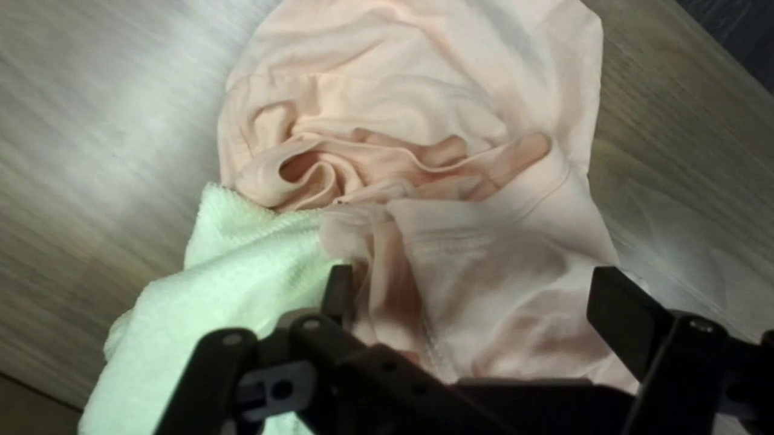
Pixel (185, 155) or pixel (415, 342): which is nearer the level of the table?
It's pixel (185, 155).
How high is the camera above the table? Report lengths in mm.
The camera is at 230 mm.
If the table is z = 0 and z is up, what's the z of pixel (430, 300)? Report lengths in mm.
It's 87 mm up.
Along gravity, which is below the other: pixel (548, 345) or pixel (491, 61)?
Pixel (491, 61) is lower.
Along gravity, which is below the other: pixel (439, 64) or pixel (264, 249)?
Pixel (439, 64) is lower.
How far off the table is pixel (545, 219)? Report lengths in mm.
Its height is 42 mm.
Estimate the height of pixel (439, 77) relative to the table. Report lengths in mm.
It's 25 mm up.
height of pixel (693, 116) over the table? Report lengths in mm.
Its height is 0 mm.
